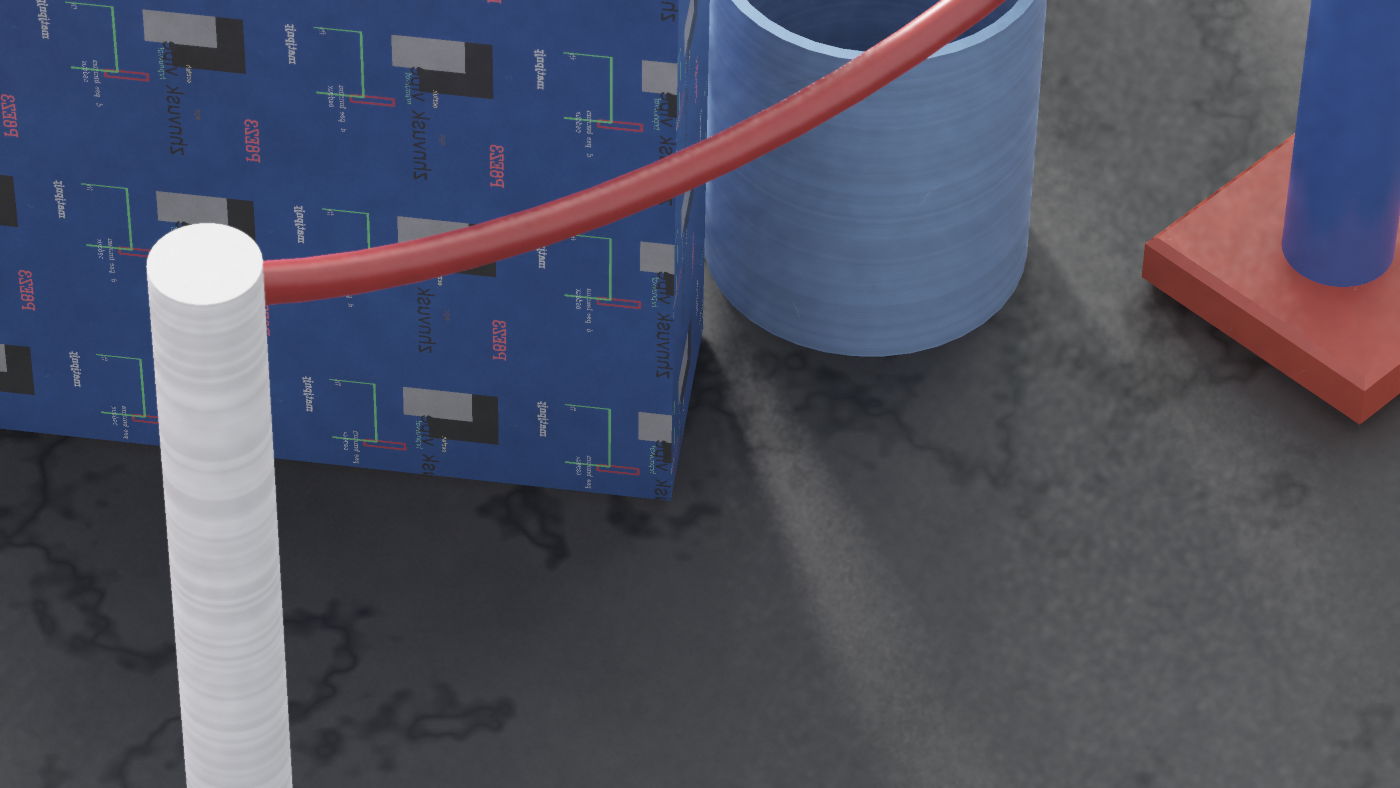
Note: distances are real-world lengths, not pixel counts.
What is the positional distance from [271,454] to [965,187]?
0.302 meters

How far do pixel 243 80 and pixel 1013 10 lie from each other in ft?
0.579

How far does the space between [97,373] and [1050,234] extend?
0.758 feet

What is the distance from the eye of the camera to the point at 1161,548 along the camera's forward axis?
128.6 centimetres

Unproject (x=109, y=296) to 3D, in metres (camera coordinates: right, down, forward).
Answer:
(-0.131, -0.022, 1.269)

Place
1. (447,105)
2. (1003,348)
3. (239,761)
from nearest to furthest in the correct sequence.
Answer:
(239,761)
(447,105)
(1003,348)

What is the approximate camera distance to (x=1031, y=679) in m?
1.258

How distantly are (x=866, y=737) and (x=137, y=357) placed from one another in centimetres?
18.6

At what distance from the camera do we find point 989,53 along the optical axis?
4.163 ft

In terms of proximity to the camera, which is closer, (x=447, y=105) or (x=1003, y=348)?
(x=447, y=105)

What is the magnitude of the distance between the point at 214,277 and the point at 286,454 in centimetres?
30.3

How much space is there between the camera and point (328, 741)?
1.243 m

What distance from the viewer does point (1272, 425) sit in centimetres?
131.3

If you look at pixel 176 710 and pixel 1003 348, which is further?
pixel 1003 348

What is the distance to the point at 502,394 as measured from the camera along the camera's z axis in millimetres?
1275

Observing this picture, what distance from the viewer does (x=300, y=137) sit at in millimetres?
1226

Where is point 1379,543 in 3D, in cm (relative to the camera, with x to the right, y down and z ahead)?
(15.3, 3.4, 128.8)

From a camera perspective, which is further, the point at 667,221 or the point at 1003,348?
the point at 1003,348

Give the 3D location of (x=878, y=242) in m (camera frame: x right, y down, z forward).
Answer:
(0.041, -0.034, 1.300)

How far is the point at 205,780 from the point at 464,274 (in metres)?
0.195

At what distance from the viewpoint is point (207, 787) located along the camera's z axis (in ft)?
3.569

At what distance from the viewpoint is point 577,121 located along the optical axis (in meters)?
1.212

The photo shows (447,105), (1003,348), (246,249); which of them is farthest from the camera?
(1003,348)
